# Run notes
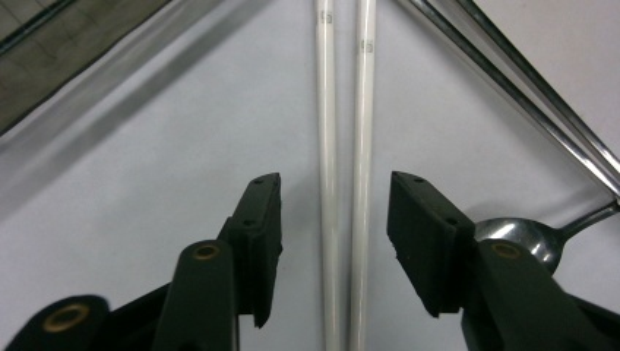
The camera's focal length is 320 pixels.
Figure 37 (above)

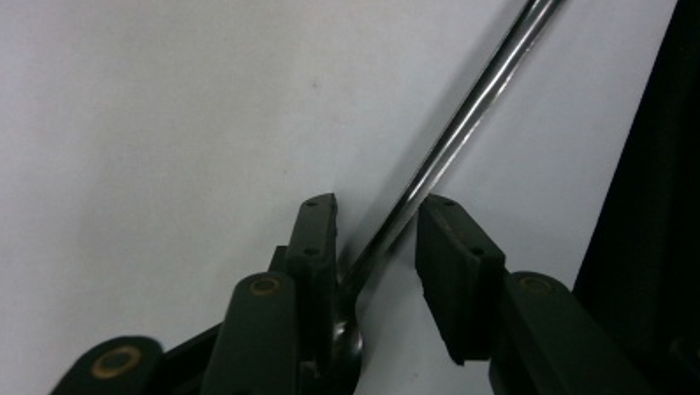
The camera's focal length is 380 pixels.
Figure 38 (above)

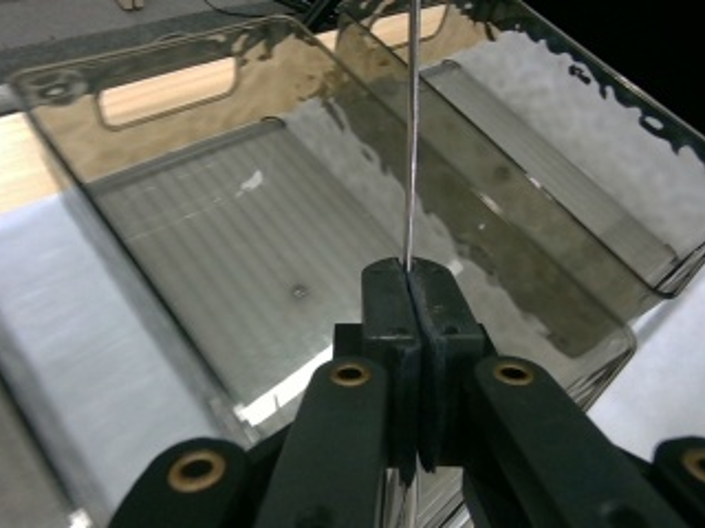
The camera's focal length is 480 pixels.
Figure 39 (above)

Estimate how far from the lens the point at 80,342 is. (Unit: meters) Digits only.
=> 0.231
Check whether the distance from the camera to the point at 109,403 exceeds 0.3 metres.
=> no
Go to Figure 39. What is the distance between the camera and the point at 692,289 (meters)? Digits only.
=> 0.337
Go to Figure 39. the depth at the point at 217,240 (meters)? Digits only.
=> 0.277
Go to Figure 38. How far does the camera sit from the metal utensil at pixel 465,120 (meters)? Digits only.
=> 0.108
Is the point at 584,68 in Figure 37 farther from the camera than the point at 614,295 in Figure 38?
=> yes
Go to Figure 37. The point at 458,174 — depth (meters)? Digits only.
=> 0.139
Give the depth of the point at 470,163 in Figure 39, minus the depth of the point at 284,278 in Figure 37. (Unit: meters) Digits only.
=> 0.143
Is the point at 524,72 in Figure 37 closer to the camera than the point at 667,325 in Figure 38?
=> no
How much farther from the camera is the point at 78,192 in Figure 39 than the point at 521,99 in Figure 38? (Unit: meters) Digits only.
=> 0.081
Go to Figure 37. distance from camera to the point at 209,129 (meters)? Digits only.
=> 0.129
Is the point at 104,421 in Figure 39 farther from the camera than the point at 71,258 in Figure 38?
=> yes
